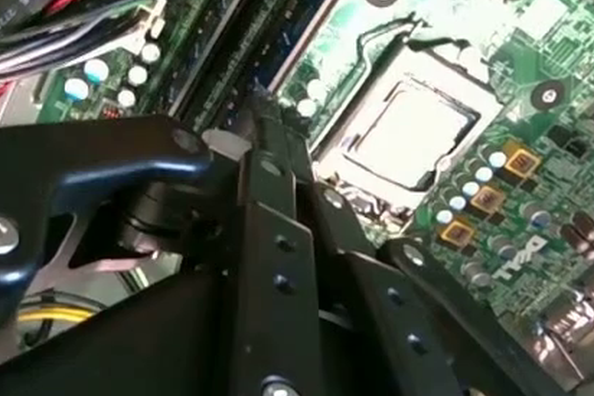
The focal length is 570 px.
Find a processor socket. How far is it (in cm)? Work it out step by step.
Location: (423, 110)
Edges: (355, 186), (459, 70)
Span in the image = sqrt((459 - 355)**2 + (186 - 70)**2) = 156 px
Actual span ~ 5.4 cm
Distance from the camera = focal length * actual span / span in the image = 570 * 5.4 / 156 = 19.7 cm
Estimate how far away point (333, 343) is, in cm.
8.7
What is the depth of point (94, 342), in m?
0.07
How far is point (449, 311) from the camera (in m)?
0.10
